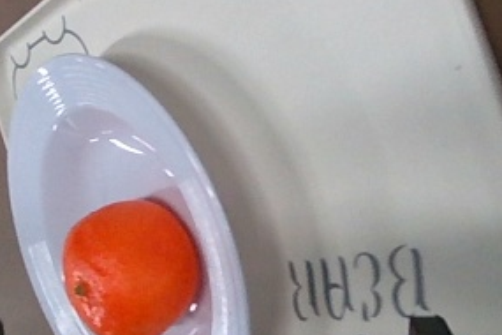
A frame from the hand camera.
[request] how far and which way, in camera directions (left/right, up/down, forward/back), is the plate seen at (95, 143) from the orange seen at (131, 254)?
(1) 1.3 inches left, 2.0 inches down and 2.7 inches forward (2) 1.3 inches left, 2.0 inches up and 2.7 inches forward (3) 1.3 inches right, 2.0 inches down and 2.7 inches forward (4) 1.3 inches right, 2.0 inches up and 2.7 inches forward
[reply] (2)
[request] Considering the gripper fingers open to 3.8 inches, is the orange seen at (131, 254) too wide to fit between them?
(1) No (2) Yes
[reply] (1)
